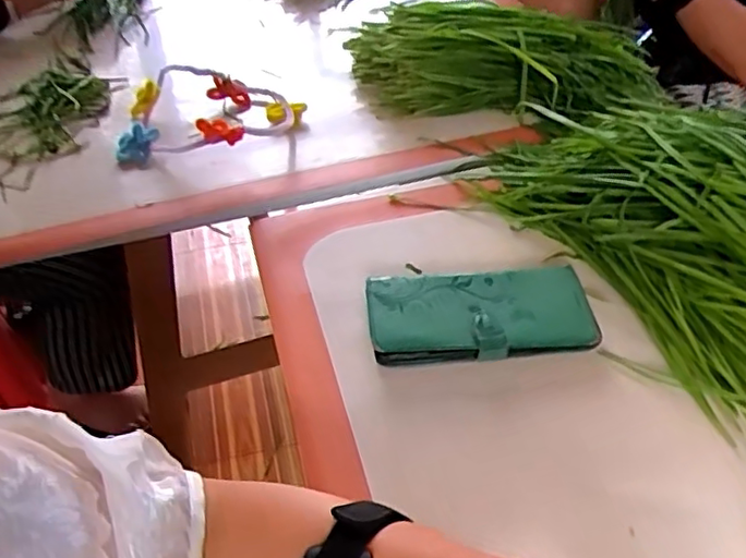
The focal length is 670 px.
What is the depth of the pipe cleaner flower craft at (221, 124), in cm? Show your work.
Endpoints: (116, 153), (299, 111)
True size ≈ 18.7 cm
Apparent size = sqrt((299 - 116)^2 + (153 - 111)^2) = 188 px
Distance = focal length * true size / apparent size = 670 * 18.7 / 188 = 66.6 cm
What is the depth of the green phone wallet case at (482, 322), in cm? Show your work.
Endpoints: (368, 324), (591, 307)
True size ≈ 16.5 cm
Apparent size = sqrt((591 - 368)^2 + (324 - 307)^2) = 224 px
Distance = focal length * true size / apparent size = 670 * 16.5 / 224 = 49.4 cm
